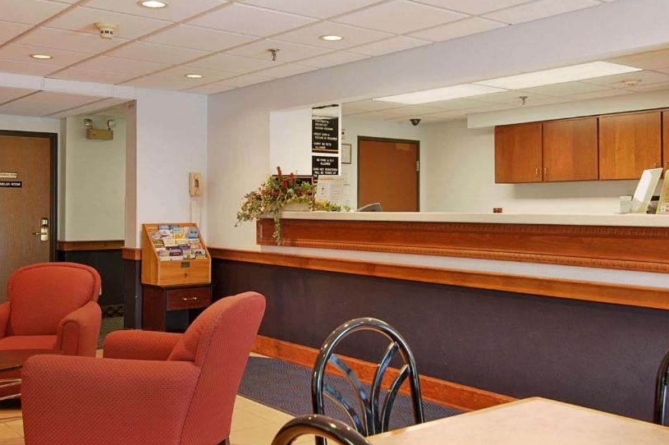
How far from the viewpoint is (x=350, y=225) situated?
5.91 meters

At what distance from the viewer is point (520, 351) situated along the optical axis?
4.63 m

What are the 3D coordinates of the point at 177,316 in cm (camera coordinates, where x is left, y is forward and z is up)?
(153, 725, -92)

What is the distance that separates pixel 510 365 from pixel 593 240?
100 centimetres

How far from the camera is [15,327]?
537cm

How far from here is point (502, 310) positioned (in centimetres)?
475

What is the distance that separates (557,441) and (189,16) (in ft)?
11.6

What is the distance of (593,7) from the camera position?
426 centimetres

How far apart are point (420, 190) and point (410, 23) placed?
5202 millimetres

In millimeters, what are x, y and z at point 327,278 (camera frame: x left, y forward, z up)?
(62, 6202, -469)

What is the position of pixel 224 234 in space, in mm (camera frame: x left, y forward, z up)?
(1092, 7380, -118)

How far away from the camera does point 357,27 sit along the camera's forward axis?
4.75 meters

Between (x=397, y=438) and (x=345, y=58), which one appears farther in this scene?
(x=345, y=58)

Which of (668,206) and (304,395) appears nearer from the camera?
(668,206)

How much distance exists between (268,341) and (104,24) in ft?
10.8

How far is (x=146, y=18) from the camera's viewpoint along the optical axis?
456 cm

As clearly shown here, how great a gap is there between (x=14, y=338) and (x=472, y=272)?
321cm

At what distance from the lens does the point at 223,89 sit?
23.7 ft

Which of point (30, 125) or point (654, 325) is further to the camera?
point (30, 125)

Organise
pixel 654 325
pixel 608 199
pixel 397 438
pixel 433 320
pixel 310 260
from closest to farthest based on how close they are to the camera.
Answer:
pixel 397 438 → pixel 654 325 → pixel 433 320 → pixel 310 260 → pixel 608 199

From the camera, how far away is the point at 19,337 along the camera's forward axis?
529 centimetres

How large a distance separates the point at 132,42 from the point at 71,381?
2659 mm

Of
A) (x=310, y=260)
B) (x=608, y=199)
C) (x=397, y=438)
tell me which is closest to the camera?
(x=397, y=438)
